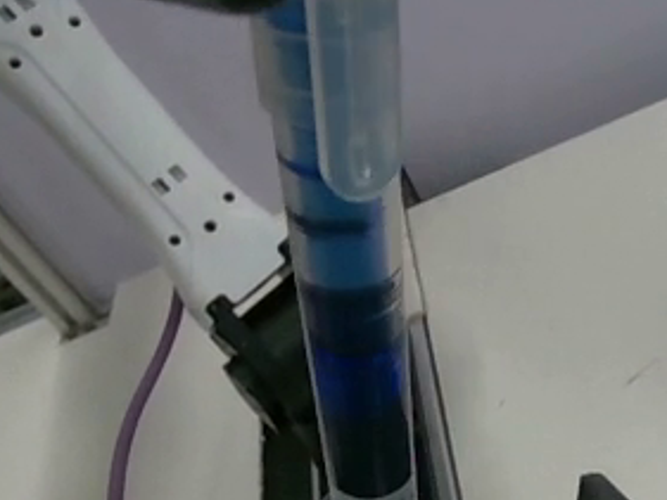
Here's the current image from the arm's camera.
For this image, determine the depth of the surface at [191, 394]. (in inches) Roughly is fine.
28 in
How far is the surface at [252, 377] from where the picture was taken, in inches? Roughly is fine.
19 in
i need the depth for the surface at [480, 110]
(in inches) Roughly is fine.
30 in
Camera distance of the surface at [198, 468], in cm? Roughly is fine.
64 cm
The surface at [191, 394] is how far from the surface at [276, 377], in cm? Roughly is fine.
24 cm
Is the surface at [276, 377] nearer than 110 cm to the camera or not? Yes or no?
Yes
